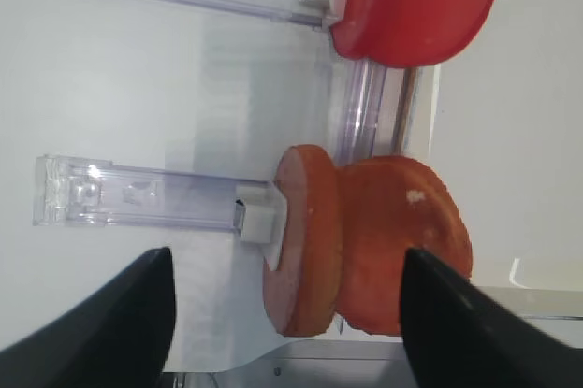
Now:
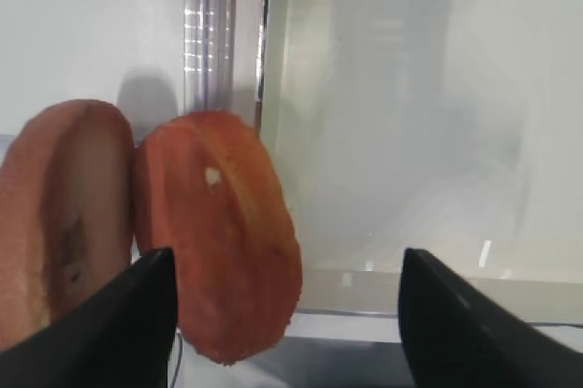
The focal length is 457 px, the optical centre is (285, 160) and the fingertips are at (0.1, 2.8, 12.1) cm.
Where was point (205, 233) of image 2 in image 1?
[402, 236]
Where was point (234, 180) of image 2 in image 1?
[437, 198]
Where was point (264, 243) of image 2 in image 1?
[461, 240]
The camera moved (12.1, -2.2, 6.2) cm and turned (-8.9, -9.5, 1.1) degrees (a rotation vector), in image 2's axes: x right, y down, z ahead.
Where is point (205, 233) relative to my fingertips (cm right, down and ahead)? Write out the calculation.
Match in image 1: (402, 236)
Lens distortion: small
Corrected for the turn = (402, 236) rotated by (8.9, 9.5, -1.1) degrees = (486, 163)
Parallax in x = 486 − 205 = 281 px
Pixels from centre = 486 − 285 = 201 px
Depth = (focal length × move right − pixels from centre × move ahead) ÷ parallax = (457 × 12.1 − 201 × 6.2) ÷ 281 = (5529.7 − 1246.2) ÷ 281 = 4283.5 ÷ 281 = 15.2 cm
Right of the camera = (x − centre x) × depth ÷ focal length = (205 − 285) × 15.2 ÷ 457 = -2.7 cm
Down from the camera = (y − centre y) × depth ÷ focal length = (233 − 160) × 15.2 ÷ 457 = 2.4 cm
Offset = (right, down, depth) − fingertips = (-2.7, 2.4, 15.2) − (0.1, 2.8, 12.1) = (-2.8, -0.4, 3.1) cm
Between the fingers? no
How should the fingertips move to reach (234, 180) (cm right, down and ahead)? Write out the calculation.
Match in image 1: (437, 198)
Lens distortion: small
Corrected for the turn = (437, 198) rotated by (8.9, 9.5, -1.1) degrees = (527, 123)
Parallax in x = 527 − 234 = 293 px
Pixels from centre = 527 − 285 = 242 px
Depth = (focal length × move right − pixels from centre × move ahead) ÷ parallax = (457 × 12.1 − 242 × 6.2) ÷ 293 = (5529.7 − 1500.4) ÷ 293 = 4029.3 ÷ 293 = 13.8 cm
Right of the camera = (x − centre x) × depth ÷ focal length = (234 − 285) × 13.8 ÷ 457 = -1.5 cm
Down from the camera = (y − centre y) × depth ÷ focal length = (180 − 160) × 13.8 ÷ 457 = 0.6 cm
Offset = (right, down, depth) − fingertips = (-1.5, 0.6, 13.8) − (0.1, 2.8, 12.1) = (-1.6, -2.2, 1.7) cm
Between the fingers? no
